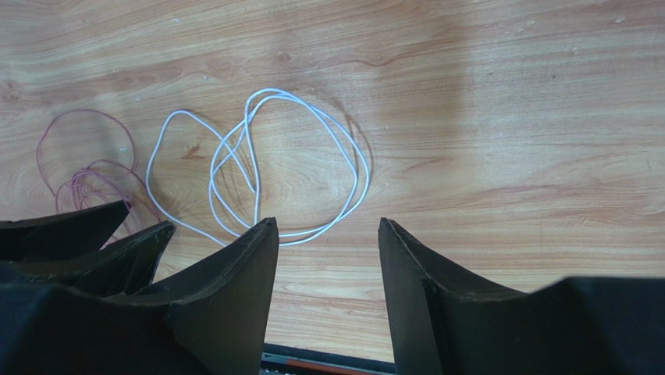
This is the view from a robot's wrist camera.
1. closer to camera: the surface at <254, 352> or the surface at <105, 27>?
the surface at <254, 352>
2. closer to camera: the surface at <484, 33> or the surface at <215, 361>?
the surface at <215, 361>
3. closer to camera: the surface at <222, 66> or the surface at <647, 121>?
the surface at <647, 121>
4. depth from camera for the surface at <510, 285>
approx. 228 millimeters
